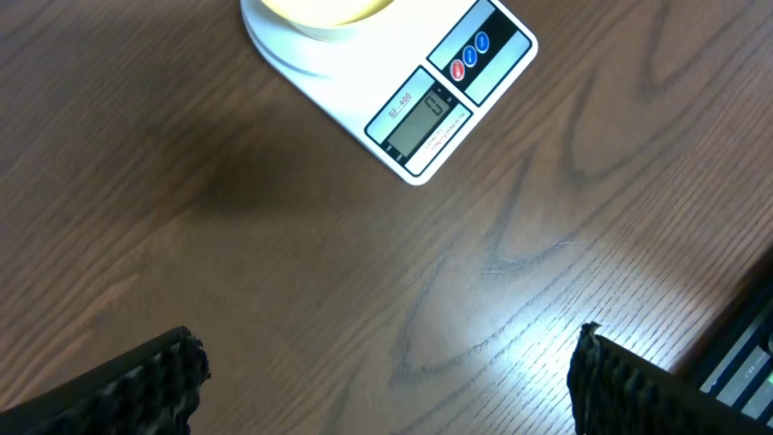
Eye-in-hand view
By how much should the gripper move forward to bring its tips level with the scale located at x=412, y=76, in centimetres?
24.2 centimetres

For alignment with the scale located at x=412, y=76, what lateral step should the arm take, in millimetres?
right: 17 millimetres

